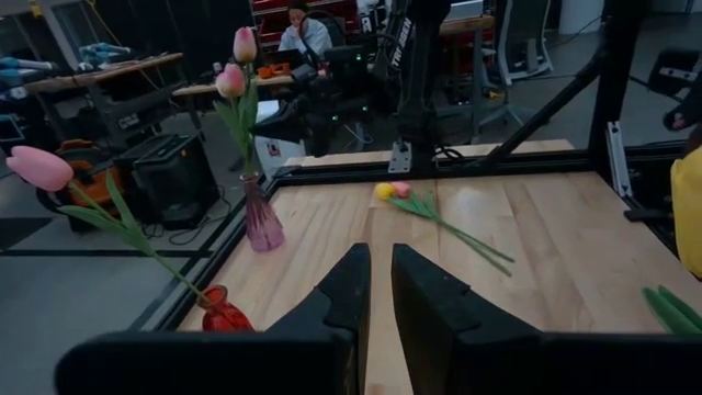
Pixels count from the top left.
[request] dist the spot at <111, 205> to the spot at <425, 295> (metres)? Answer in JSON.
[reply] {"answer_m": 3.02}
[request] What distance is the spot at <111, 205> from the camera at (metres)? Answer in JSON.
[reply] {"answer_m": 2.53}
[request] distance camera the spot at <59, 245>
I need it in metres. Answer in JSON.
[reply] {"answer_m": 2.46}
